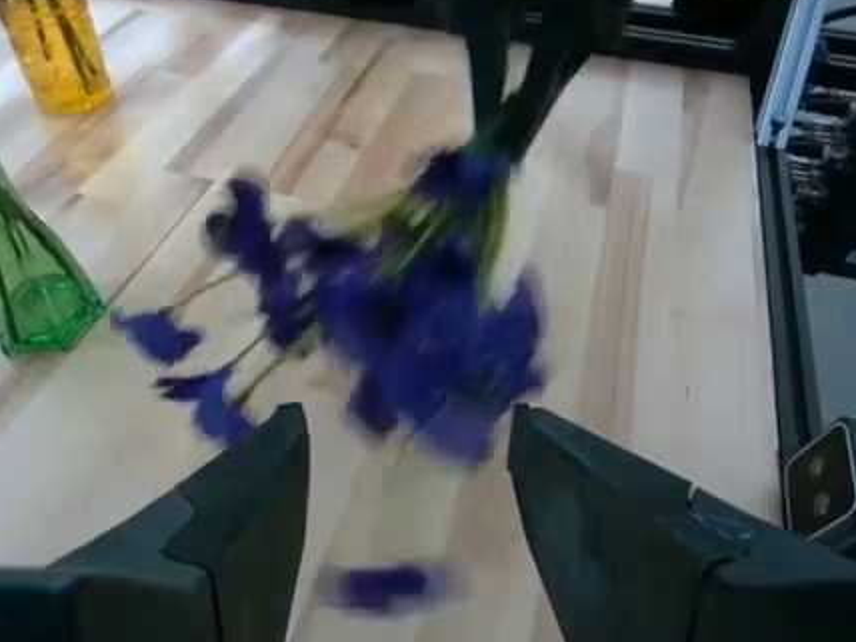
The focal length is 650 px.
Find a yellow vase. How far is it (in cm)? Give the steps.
Pixel: (41, 1)
Edge pixels: (13, 45), (89, 15)
Apparent span = √((89 − 13)² + (45 − 15)²) = 82 px
True span ≈ 6.1 cm
Distance from the camera = focal length × true span / apparent span = 650 × 6.1 / 82 = 48.4 cm
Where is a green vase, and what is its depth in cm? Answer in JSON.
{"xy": [37, 293], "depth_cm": 34.4}
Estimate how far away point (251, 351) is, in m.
0.36
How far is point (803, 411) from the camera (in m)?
0.33
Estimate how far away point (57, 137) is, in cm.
50.3
